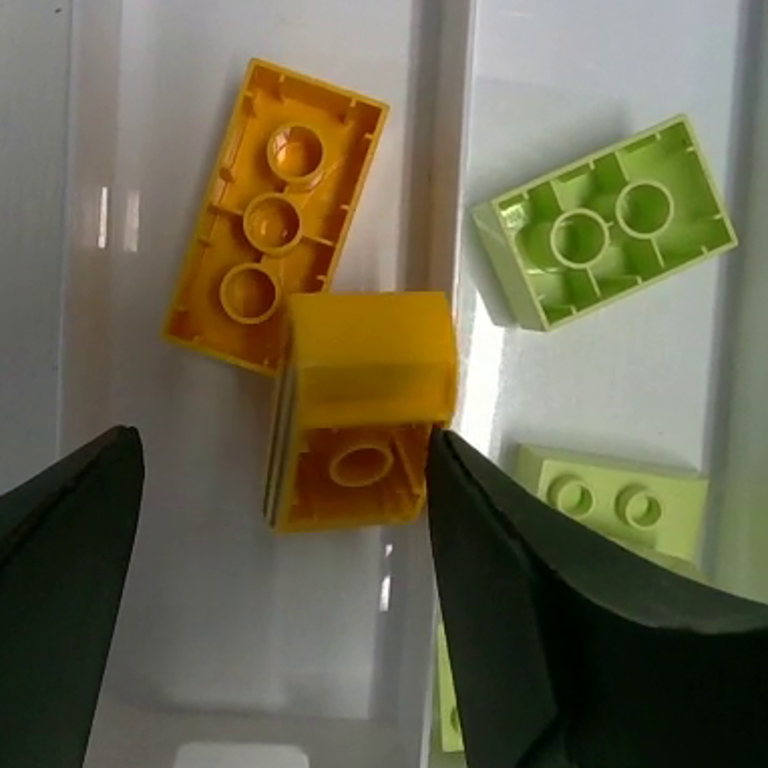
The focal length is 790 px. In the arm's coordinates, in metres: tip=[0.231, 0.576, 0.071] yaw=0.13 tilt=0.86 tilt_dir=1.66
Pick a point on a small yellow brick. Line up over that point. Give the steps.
Small yellow brick: at (362, 409)
Where the gripper would land: (282, 444)
Error right in the picture ≈ 0.015 m
Error up in the picture ≈ 0.007 m
Picture right, in the arm's axes = (cos(yaw), sin(yaw)) = (cos(0.13), sin(0.13)) = (0.992, 0.130)
Picture up, in the arm's axes = (-sin(yaw), cos(yaw)) = (-0.130, 0.992)
Move = error right × picture right + error up × picture up = 0.015 × (0.992, 0.130) + 0.007 × (-0.130, 0.992) = (0.014, 0.009) m
New position = tip + move = (0.231, 0.576) + (0.014, 0.009) = (0.245, 0.585) m
Distance to move = √(0.014² + 0.009²) = 0.017 m
Lined up to begin with (within 0.02 m)? 0.017 < 0.02, so yes
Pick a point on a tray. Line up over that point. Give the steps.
Tray: at (252, 652)
Where the gripper would land: (282, 444)
Error right in the picture ≈ -0.007 m
Error up in the picture ≈ -0.060 m
Picture right, in the arm's axes = (cos(yaw), sin(yaw)) = (cos(0.13), sin(0.13)) = (0.992, 0.130)
Picture up, in the arm's axes = (-sin(yaw), cos(yaw)) = (-0.130, 0.992)
Move = error right × picture right + error up × picture up = -0.007 × (0.992, 0.130) + (-0.060) × (-0.130, 0.992) = (0.001, -0.060) m
New position = tip + move = (0.231, 0.576) + (0.001, -0.060) = (0.232, 0.516) m
Distance to move = √(0.001² + (-0.060)²) = 0.060 m
Lined up to begin with (within 0.02 m)? 0.060 ≥ 0.02, so no
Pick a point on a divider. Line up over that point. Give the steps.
Divider: at (449, 67)
Where the gripper would land: (282, 444)
Error right in the picture ≈ 0.039 m
Error up in the picture ≈ 0.086 m
Picture right, in the arm's axes = (cos(yaw), sin(yaw)) = (cos(0.13), sin(0.13)) = (0.992, 0.130)
Picture up, in the arm's axes = (-sin(yaw), cos(yaw)) = (-0.130, 0.992)
Move = error right × picture right + error up × picture up = 0.039 × (0.992, 0.130) + 0.086 × (-0.130, 0.992) = (0.028, 0.090) m
New position = tip + move = (0.231, 0.576) + (0.028, 0.090) = (0.259, 0.666) m
Distance to move = √(0.028² + 0.090²) = 0.094 m
Lined up to begin with (within 0.02 m)? 0.094 ≥ 0.02, so no
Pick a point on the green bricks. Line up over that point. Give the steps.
Green bricks: at (606, 224)
Where the gripper would land: (282, 444)
Error right in the picture ≈ 0.073 m
Error up in the picture ≈ 0.047 m
Picture right, in the arm's axes = (cos(yaw), sin(yaw)) = (cos(0.13), sin(0.13)) = (0.992, 0.130)
Picture up, in the arm's axes = (-sin(yaw), cos(yaw)) = (-0.130, 0.992)
Move = error right × picture right + error up × picture up = 0.073 × (0.992, 0.130) + 0.047 × (-0.130, 0.992) = (0.066, 0.056) m
New position = tip + move = (0.231, 0.576) + (0.066, 0.056) = (0.297, 0.632) m
Distance to move = √(0.066² + 0.056²) = 0.087 m
Lined up to begin with (within 0.02 m)? 0.087 ≥ 0.02, so no
